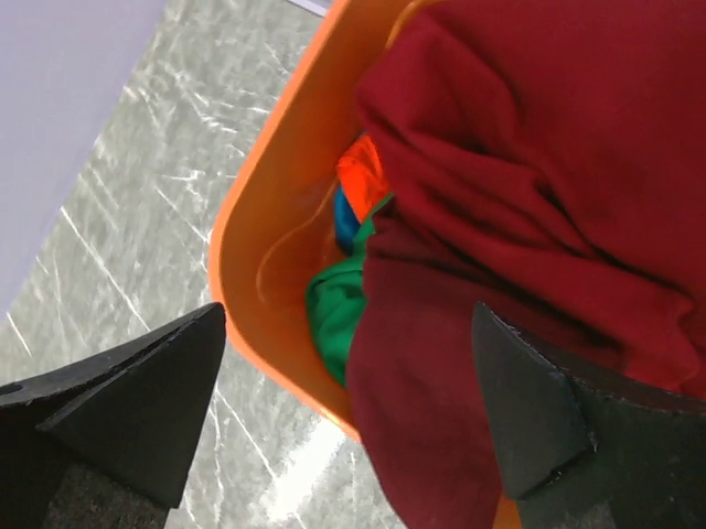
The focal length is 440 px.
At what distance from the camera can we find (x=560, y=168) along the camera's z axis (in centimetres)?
20.6

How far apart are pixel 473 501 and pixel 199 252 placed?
357mm

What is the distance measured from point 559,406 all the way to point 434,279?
14.9 centimetres

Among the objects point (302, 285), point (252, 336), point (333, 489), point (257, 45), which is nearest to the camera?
point (252, 336)

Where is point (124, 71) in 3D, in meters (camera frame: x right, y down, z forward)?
(-0.269, -0.217, 0.485)

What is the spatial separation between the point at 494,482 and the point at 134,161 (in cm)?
47.7

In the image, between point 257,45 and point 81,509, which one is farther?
point 257,45

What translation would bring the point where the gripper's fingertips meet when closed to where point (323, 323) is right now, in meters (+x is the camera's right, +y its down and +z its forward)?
(-0.020, 0.022, 0.138)

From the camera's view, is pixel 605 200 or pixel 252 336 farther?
pixel 252 336

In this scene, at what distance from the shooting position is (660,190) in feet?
0.632

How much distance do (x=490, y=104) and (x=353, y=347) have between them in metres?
0.144

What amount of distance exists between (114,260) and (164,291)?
7.8 centimetres

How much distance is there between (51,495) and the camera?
0.070m

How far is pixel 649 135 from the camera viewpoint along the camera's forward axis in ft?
0.627

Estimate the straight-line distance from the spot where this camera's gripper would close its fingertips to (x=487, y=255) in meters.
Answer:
0.103

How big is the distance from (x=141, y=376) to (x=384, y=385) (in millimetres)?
151

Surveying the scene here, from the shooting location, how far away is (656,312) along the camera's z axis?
193mm

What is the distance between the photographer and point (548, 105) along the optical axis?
0.680 feet

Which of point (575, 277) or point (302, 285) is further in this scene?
point (302, 285)

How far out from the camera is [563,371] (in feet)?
0.285

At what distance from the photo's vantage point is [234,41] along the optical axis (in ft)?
1.502

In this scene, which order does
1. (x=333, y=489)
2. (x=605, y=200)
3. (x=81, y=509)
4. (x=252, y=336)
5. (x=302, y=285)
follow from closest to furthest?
(x=81, y=509) → (x=605, y=200) → (x=252, y=336) → (x=302, y=285) → (x=333, y=489)

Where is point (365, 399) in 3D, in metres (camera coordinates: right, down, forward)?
(0.002, 0.072, 0.228)

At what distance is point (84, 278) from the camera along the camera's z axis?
49.5 cm

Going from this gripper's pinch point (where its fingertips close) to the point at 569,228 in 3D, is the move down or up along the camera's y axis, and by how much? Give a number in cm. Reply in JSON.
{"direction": "up", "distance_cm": 3.5}

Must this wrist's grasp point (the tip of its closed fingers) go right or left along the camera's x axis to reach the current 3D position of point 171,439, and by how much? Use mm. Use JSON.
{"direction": "left", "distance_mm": 43}

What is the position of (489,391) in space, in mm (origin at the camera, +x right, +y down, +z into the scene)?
(38, 39, 129)
